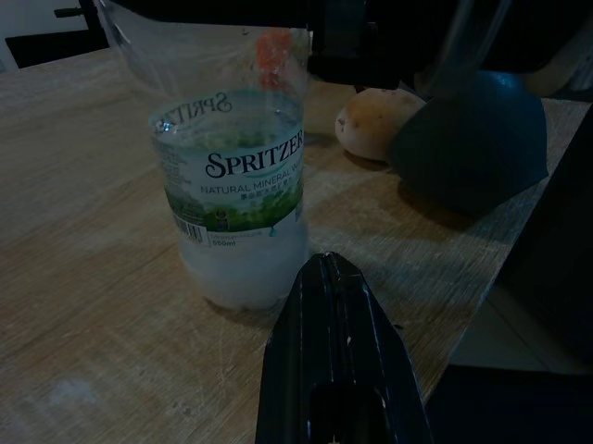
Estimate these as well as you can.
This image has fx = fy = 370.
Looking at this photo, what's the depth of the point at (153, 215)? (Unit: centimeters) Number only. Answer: 25.3
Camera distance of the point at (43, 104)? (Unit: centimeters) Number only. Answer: 41.0
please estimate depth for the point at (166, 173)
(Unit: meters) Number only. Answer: 0.138
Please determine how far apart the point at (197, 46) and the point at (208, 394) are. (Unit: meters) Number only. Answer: 0.133
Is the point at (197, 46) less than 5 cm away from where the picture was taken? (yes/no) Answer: no
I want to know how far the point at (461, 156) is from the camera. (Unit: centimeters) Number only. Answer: 21.3
